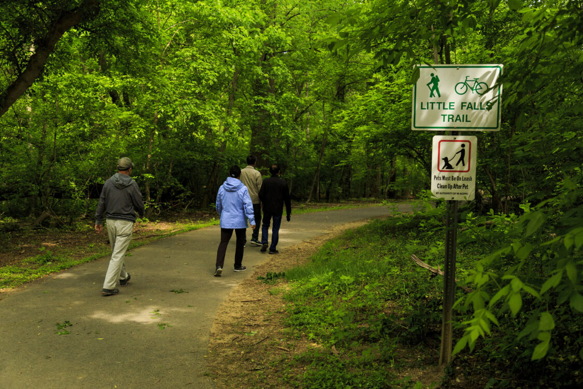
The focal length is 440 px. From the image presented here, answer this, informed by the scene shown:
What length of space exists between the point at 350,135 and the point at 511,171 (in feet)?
18.0

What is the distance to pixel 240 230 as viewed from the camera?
8.38m

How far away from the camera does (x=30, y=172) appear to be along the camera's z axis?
40.0 feet

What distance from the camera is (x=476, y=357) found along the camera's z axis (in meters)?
4.19

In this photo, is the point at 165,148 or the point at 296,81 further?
the point at 296,81

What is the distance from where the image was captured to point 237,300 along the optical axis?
6.82 meters

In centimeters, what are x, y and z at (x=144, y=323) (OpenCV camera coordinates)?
(-187, 165, 563)

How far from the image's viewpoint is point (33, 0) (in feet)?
30.6

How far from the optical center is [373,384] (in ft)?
12.7

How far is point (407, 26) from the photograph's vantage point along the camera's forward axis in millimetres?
3539

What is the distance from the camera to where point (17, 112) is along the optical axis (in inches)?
494

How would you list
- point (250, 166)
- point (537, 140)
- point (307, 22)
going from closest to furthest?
point (537, 140), point (250, 166), point (307, 22)

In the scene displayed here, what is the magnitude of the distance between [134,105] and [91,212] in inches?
153

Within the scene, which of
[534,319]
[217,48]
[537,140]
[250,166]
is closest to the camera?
[534,319]

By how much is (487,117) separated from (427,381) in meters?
2.36

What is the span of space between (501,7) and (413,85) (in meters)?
7.13

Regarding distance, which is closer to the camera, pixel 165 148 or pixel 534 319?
pixel 534 319

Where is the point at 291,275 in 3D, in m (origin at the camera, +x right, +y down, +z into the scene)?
(0.00, 1.46, 7.91)

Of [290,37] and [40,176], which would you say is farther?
[290,37]

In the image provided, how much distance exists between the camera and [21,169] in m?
12.1

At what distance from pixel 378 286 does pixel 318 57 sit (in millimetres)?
18250

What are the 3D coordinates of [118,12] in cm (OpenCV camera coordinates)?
(-426, -448, 1087)

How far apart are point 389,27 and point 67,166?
11.7 meters
